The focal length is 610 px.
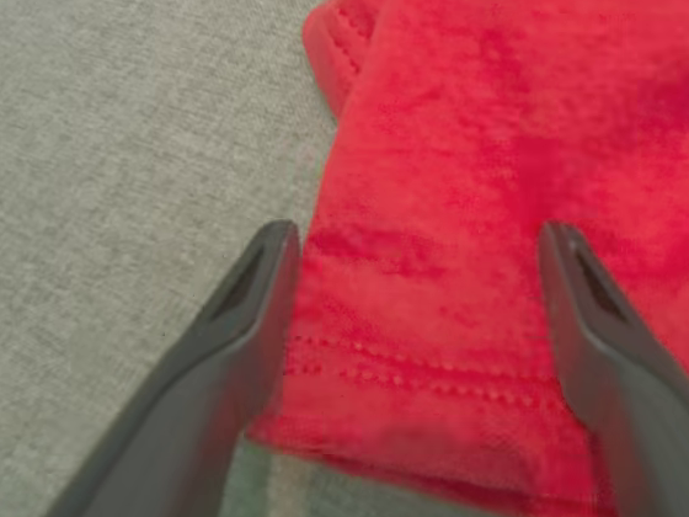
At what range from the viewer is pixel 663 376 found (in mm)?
72

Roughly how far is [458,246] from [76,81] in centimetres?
9.5

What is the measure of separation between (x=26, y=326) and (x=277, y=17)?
3.19 inches

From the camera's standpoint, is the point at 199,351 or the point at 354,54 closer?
the point at 199,351

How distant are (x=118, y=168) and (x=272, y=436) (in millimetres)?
65

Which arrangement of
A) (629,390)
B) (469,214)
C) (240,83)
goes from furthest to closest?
1. (240,83)
2. (469,214)
3. (629,390)

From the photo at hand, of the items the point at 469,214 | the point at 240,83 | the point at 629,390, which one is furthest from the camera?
the point at 240,83

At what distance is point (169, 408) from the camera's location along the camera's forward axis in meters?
0.072

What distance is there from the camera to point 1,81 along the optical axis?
14.2 centimetres

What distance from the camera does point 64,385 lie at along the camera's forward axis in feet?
0.358

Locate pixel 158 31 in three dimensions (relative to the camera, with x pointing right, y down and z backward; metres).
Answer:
(-0.043, -0.053, -0.139)

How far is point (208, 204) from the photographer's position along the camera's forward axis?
0.117 m

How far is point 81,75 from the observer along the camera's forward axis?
138 mm

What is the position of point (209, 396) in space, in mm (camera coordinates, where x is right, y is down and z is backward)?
(-16, 16, -74)

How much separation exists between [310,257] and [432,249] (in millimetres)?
21

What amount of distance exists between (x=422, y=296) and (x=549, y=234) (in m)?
0.023

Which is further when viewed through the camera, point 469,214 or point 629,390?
point 469,214

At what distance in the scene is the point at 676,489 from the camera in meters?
0.063

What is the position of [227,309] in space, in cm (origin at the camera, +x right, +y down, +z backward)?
(-1.6, 0.7, -8.6)

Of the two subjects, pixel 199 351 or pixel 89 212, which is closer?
pixel 199 351

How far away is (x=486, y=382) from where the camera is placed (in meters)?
0.093

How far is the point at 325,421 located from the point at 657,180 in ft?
0.231

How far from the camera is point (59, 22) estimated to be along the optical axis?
0.481 ft
